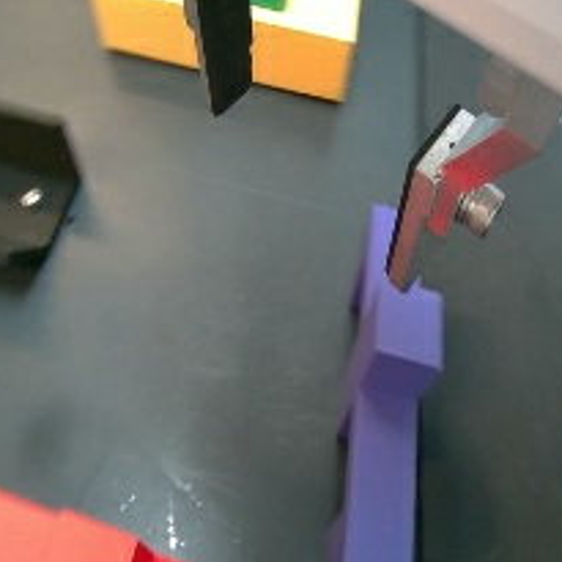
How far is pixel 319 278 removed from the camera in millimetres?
323

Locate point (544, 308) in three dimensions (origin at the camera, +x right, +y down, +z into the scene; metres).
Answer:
(0.153, 0.012, 0.245)

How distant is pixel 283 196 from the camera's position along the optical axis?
1.151 feet

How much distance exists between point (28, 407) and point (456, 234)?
302 millimetres

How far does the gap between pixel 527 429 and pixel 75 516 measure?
22.0 centimetres

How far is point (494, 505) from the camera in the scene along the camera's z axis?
0.228 m

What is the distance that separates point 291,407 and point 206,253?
108 mm

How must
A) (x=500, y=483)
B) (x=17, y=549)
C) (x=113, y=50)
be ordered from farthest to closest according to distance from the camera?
(x=113, y=50) → (x=500, y=483) → (x=17, y=549)

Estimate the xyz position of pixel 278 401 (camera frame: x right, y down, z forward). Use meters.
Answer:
(-0.002, 0.059, 0.284)

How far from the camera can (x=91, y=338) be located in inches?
11.46

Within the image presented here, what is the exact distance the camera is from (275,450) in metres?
0.272

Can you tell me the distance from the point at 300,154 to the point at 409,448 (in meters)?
0.220

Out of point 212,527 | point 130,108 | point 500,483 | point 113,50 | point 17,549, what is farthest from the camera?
point 113,50

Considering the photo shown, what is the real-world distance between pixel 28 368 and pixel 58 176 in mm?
118

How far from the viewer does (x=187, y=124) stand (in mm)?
374

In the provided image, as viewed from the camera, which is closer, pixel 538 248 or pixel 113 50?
pixel 538 248

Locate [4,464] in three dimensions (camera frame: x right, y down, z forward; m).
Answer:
(-0.164, 0.082, 0.257)

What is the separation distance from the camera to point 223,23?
155mm

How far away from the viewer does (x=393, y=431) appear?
21.3 cm

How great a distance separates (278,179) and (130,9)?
0.177m

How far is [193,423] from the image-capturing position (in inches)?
10.80

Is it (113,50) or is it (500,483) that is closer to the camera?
(500,483)

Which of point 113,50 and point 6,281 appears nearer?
point 6,281
